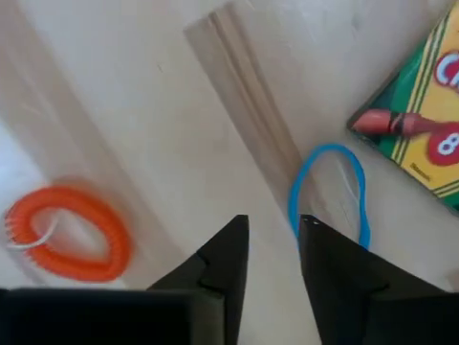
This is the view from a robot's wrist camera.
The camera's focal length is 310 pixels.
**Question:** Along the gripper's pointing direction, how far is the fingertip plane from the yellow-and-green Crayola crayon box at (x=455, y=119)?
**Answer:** about 0.023 m

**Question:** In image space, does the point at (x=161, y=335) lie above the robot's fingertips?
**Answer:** no

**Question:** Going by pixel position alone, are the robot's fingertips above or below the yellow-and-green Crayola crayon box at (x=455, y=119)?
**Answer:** below

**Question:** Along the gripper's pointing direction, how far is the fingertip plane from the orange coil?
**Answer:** about 0.034 m

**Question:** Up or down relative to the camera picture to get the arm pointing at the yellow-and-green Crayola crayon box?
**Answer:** up

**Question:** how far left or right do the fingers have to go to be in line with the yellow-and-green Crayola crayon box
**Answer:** 0.071 m right

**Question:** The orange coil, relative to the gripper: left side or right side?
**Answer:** left

